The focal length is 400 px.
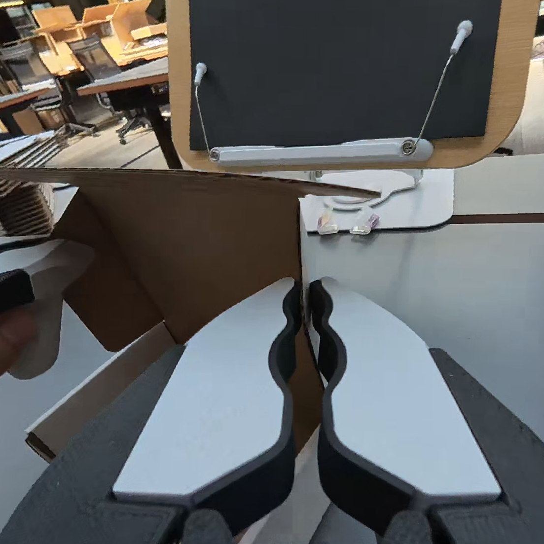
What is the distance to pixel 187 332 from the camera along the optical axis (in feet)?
0.862

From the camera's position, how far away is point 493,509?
5.6 cm

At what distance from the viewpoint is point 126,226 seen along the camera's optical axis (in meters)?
0.217

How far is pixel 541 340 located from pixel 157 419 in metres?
0.271

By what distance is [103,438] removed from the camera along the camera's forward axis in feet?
0.242

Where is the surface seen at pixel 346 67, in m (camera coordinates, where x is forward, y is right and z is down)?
(0.345, 0.064, -0.170)

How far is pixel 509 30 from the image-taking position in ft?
0.930

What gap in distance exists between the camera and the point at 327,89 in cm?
35.5

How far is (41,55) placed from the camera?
482.3 cm

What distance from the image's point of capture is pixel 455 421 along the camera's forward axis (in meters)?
0.071

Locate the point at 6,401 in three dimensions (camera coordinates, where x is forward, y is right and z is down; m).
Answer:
(0.339, -0.216, 0.108)

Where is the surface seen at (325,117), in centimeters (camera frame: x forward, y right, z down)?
(35.8, 4.8, -13.4)

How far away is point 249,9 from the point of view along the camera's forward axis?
15.36 inches
